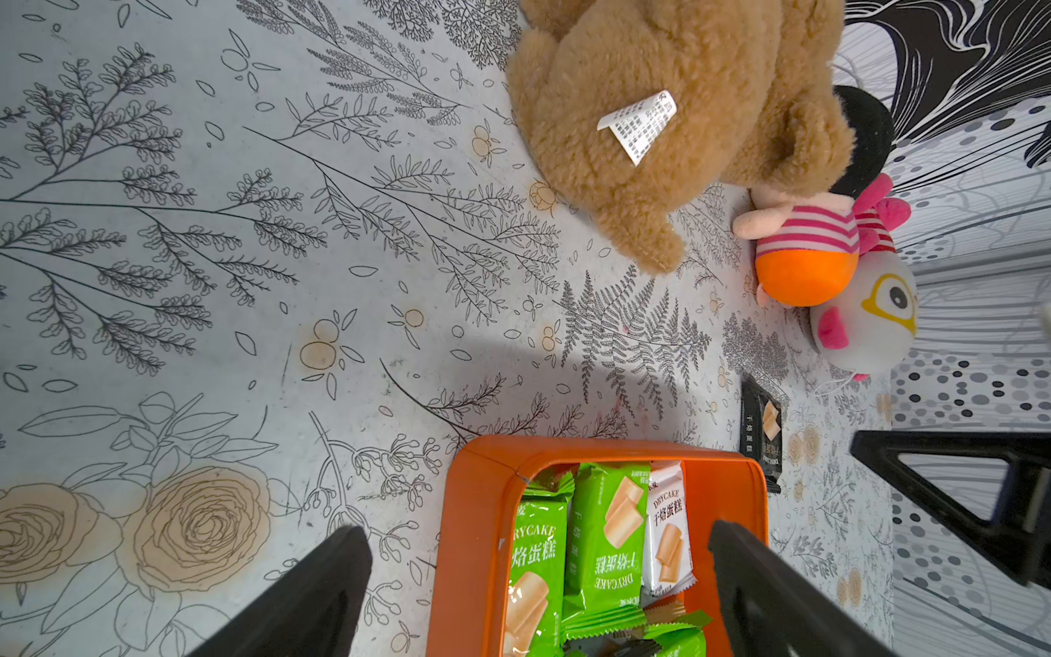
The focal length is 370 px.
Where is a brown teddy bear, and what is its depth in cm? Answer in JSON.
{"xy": [739, 58], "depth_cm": 14.9}
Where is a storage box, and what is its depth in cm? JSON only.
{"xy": [457, 628], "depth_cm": 14.5}
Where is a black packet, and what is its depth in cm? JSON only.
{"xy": [761, 448], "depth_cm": 30.9}
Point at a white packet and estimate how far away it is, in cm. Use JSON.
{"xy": [669, 578], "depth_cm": 23.0}
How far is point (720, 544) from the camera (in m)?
0.082
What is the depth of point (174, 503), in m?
0.126
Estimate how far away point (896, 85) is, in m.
0.396
